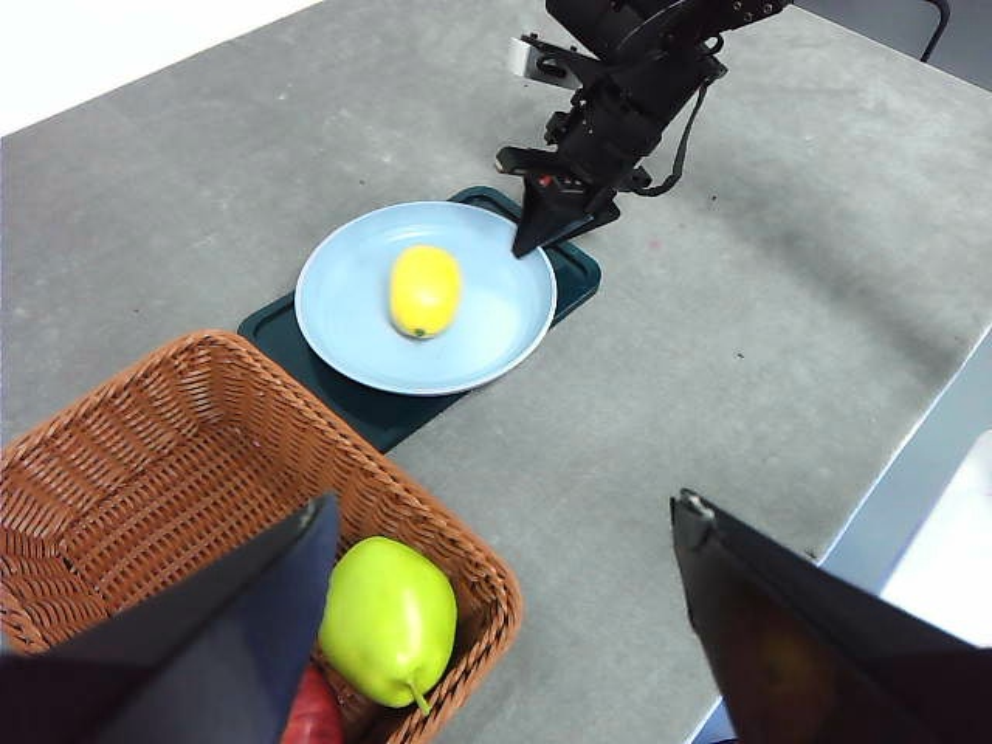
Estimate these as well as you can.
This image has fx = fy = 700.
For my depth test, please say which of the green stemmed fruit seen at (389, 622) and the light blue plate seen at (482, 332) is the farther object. light blue plate
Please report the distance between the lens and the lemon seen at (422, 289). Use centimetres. 52.1
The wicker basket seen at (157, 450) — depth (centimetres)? 47.5
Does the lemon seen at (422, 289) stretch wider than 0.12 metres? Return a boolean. false
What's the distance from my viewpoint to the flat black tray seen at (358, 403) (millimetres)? 516
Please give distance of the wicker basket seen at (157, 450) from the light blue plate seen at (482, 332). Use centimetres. 24.5
